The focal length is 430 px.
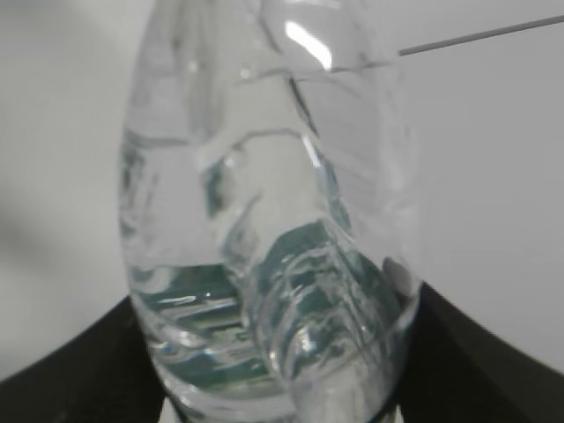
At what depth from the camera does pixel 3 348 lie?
0.20m

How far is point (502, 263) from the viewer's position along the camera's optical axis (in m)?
0.33

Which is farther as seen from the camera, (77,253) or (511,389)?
(77,253)

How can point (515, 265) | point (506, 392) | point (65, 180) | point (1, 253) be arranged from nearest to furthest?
point (506, 392)
point (1, 253)
point (65, 180)
point (515, 265)

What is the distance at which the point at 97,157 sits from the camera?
0.873ft

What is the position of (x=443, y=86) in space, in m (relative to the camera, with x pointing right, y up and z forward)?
(0.144, 0.098, 0.391)

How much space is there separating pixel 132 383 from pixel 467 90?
37.6 cm

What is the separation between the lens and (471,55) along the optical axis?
39.1 centimetres

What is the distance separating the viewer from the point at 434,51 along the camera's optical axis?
0.41 m

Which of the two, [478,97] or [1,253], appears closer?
[1,253]

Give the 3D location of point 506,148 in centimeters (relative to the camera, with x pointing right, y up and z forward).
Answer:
(18.1, 3.8, 35.6)

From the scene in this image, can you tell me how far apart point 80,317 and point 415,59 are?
35.0cm

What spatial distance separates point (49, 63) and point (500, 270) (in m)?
0.33

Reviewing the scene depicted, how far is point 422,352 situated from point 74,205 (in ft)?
0.70

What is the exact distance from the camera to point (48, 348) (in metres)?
0.22

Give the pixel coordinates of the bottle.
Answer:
[265,221]

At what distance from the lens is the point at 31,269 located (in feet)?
0.70

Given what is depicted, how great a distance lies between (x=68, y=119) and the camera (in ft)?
0.81
